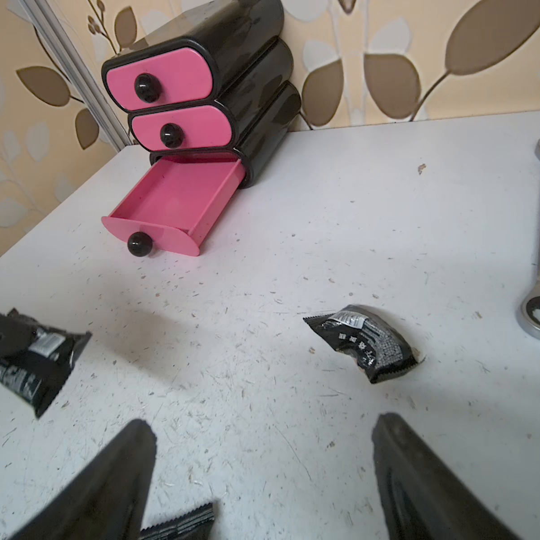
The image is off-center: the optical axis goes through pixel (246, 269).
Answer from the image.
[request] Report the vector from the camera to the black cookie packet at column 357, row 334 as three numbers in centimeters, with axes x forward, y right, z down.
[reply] (22.5, 7.4, 4.8)
